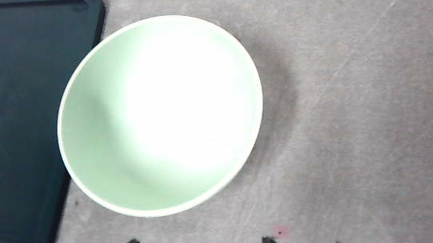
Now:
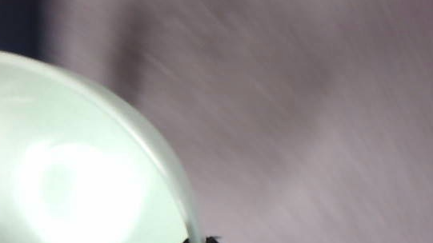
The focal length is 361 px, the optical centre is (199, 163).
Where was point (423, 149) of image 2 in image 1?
[364, 59]
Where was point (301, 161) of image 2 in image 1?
[267, 88]
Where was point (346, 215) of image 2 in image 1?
[314, 124]
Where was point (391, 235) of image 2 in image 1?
[358, 132]
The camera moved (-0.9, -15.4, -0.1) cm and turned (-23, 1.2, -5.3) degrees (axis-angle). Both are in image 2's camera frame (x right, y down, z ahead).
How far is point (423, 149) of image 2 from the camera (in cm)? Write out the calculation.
Match in image 1: (364, 59)
Lens distortion: small
Corrected for the turn = (364, 59) rotated by (23, -1.2, 5.3) degrees = (409, -106)
Parallax in y = -106 - 149 = -255 px
Pixels from centre = -106 - 163 = -269 px
Depth = (focal length · move down - pixels from centre · move ahead) / parallax = (361 · (-15.4) - (-269) · (-0.1)) / (-255) = (-5559.4 - 26.9) / (-255) = -5586.3 / (-255) = 21.9 cm
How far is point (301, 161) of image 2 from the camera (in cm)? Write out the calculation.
Match in image 1: (267, 88)
Lens distortion: small
Corrected for the turn = (267, 88) rotated by (23, -1.2, 5.3) degrees = (286, -78)
Parallax in y = -78 - 161 = -239 px
Pixels from centre = -78 - 163 = -241 px
Depth = (focal length · move down - pixels from centre · move ahead) / parallax = (361 · (-15.4) - (-241) · (-0.1)) / (-239) = (-5559.4 - 24.1) / (-239) = -5583.5 / (-239) = 23.4 cm
